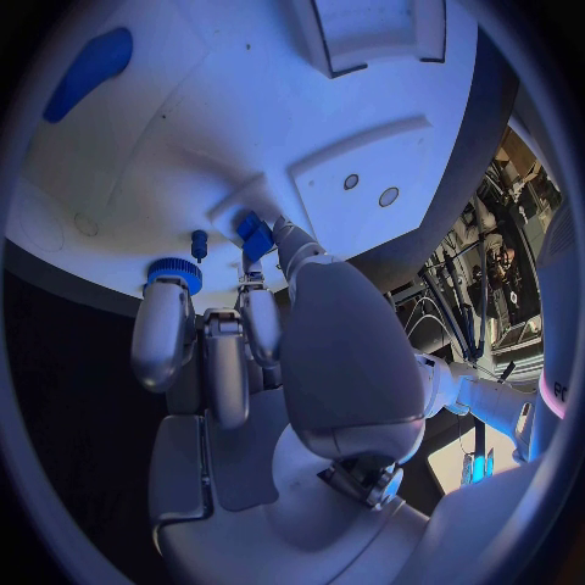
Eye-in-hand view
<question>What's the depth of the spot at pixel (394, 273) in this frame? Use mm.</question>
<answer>371 mm</answer>
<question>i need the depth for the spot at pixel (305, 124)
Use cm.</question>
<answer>7.8 cm</answer>
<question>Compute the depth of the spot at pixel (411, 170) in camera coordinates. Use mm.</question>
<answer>105 mm</answer>
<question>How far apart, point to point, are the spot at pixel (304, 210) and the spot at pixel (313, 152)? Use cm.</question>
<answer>4.5 cm</answer>
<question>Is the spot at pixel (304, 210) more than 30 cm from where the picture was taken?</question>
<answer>No</answer>
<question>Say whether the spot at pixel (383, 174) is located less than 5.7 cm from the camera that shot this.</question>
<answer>No</answer>
